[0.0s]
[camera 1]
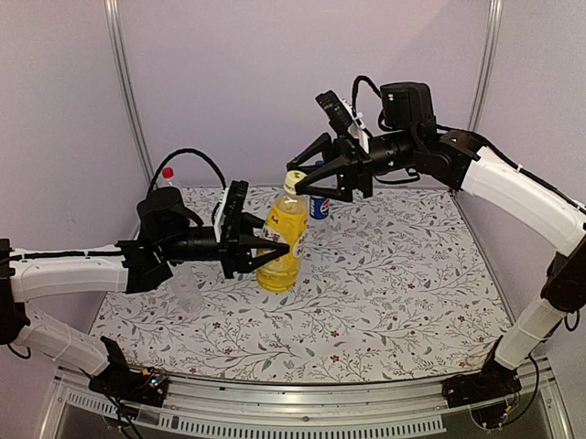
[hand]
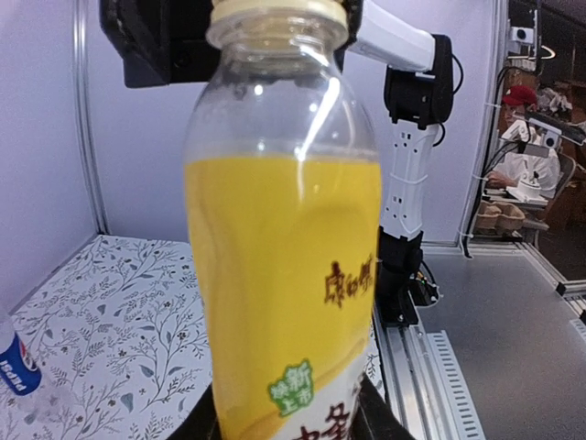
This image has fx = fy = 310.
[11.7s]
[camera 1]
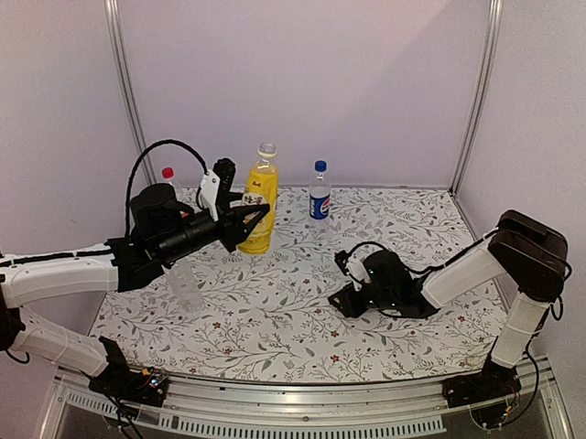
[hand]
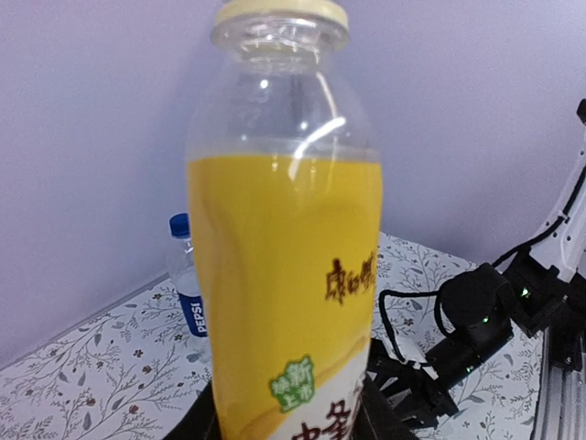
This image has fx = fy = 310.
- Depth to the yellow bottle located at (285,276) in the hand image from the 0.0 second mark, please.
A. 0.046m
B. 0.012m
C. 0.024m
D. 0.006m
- A. 0.046m
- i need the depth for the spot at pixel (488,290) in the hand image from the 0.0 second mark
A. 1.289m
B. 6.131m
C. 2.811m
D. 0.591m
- D. 0.591m
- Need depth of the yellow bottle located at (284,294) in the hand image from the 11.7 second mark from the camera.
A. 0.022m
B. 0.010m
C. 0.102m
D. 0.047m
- D. 0.047m
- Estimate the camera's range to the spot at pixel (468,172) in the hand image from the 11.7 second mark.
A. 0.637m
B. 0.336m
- A. 0.637m
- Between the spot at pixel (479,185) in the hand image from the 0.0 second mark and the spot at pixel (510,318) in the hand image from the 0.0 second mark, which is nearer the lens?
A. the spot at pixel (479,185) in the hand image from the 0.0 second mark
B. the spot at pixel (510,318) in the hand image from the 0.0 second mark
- B. the spot at pixel (510,318) in the hand image from the 0.0 second mark
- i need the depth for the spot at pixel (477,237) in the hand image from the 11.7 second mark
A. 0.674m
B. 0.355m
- A. 0.674m
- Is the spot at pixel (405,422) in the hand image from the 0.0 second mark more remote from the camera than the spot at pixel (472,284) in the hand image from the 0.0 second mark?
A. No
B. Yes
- A. No
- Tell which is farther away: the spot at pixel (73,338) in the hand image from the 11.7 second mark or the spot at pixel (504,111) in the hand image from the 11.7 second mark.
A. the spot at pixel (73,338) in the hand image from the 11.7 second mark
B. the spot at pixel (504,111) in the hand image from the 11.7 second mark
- B. the spot at pixel (504,111) in the hand image from the 11.7 second mark
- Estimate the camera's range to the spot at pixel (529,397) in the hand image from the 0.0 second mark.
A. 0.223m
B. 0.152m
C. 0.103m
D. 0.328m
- D. 0.328m
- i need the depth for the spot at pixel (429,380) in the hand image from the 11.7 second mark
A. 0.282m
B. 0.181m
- A. 0.282m
